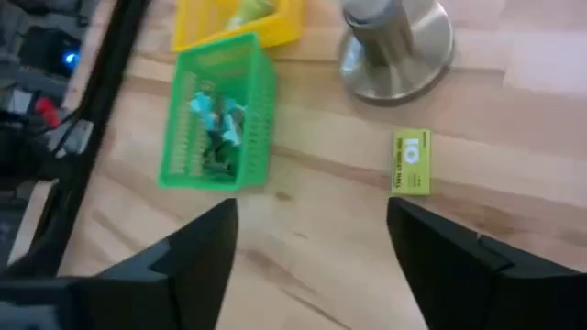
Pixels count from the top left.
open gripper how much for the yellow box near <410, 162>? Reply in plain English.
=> Side to side, the width of the yellow box near <410, 162> is about 2.8 cm.
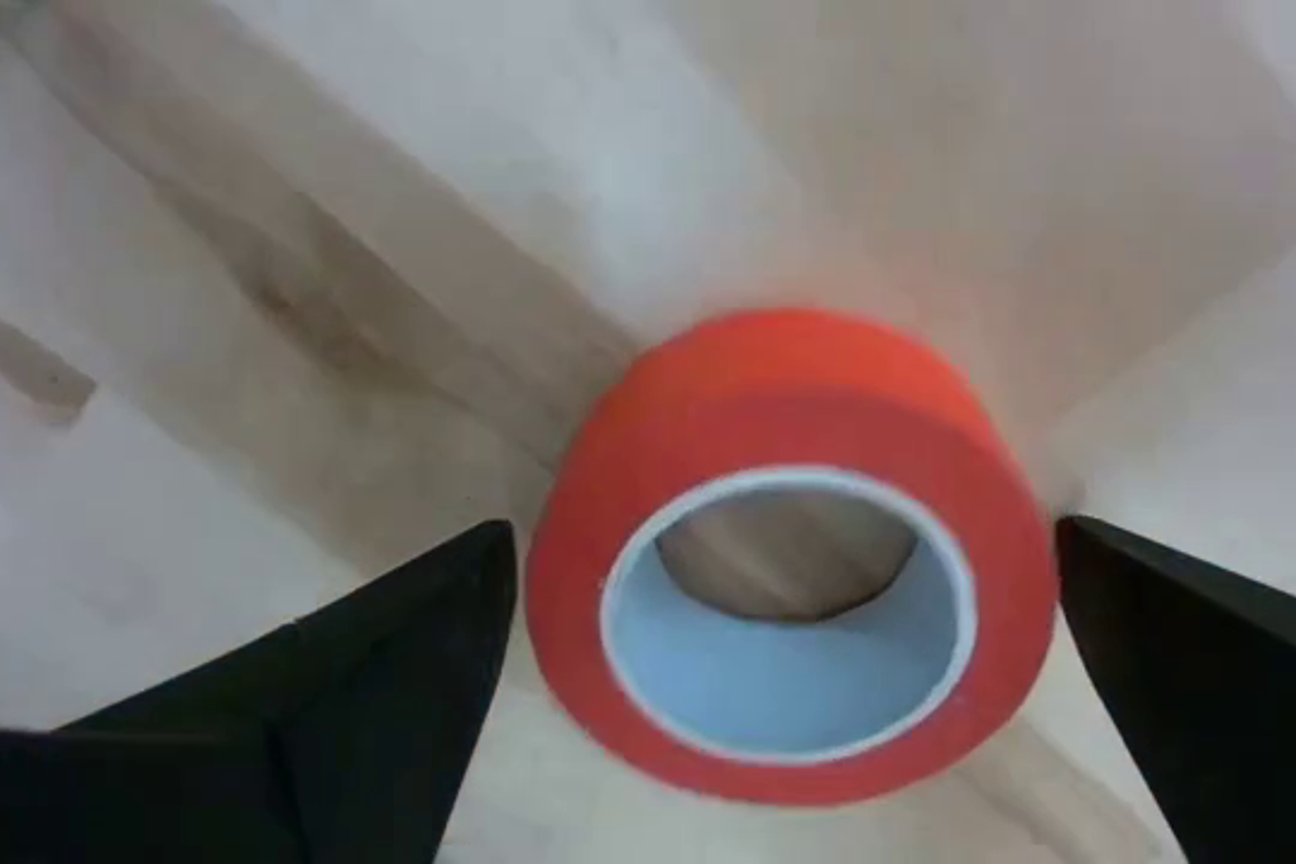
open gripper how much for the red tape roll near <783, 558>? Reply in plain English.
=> Side to side, the width of the red tape roll near <783, 558> is about 6.2 cm.
